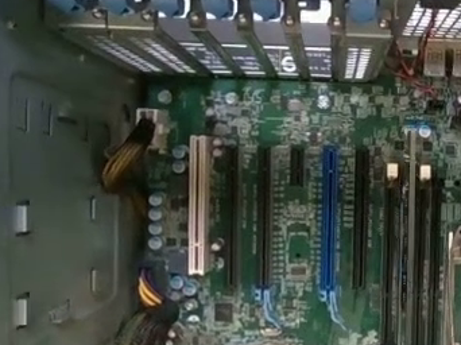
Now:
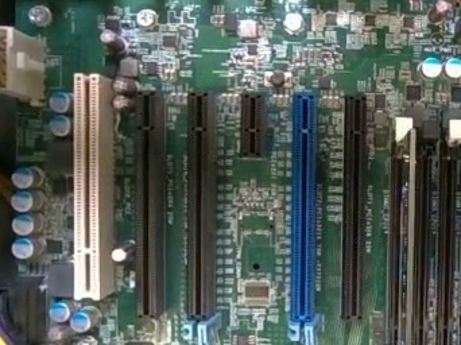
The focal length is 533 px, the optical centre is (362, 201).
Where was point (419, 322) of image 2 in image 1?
[402, 292]
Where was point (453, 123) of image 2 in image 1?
[423, 167]
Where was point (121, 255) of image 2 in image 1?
[217, 247]
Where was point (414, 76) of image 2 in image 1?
[399, 135]
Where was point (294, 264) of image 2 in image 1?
[323, 254]
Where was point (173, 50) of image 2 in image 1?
[247, 118]
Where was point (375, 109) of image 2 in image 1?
[374, 156]
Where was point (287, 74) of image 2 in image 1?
[319, 134]
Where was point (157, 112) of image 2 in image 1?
[238, 158]
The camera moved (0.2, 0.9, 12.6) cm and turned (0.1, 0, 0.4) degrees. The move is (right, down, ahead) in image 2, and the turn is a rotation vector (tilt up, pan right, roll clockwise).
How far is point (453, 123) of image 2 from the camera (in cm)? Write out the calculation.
Match in image 1: (423, 167)
Lens distortion: small
Corrected for the turn = (423, 167) rotated by (-0.1, 0, -0.4) degrees = (423, 168)
Shift in y = 168 - 123 = 45 px
Pixels from centre = 168 - 201 = -33 px
Depth = (focal length * move down - pixels from centre * move ahead) / shift = (533 * 0.9 - (-33) * 12.6) / 45 = (479.7 - (-415.8)) / 45 = 895.5 / 45 = 19.9 cm
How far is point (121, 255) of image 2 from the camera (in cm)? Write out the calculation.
Match in image 1: (217, 247)
Lens distortion: small
Corrected for the turn = (217, 247) rotated by (-0.1, 0, -0.4) degrees = (217, 249)
Shift in x = 217 - 121 = 96 px
Pixels from centre = 217 - 362 = -145 px
Depth = (focal length * move right - pixels from centre * move ahead) / shift = (533 * 0.2 - (-145) * 12.6) / 96 = (106.6 - (-1827)) / 96 = 1933.6 / 96 = 20.1 cm
